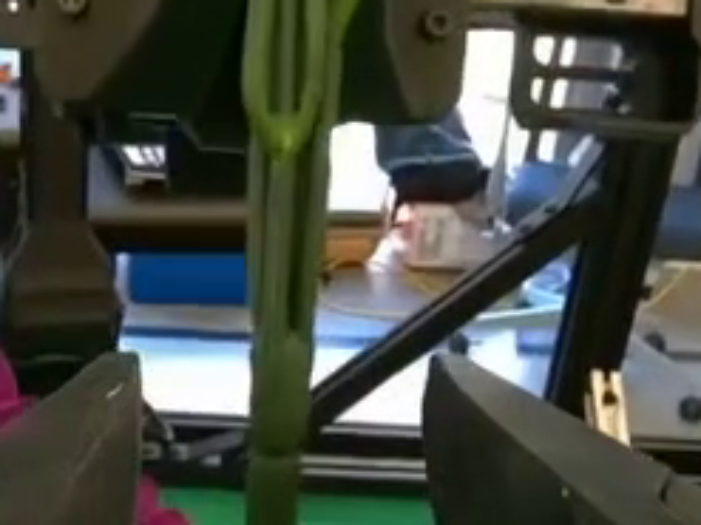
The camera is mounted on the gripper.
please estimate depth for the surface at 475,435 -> about 0.092 meters
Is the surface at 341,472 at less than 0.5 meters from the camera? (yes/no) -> no
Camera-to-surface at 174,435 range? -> about 0.671 meters
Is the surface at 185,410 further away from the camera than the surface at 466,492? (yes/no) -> yes
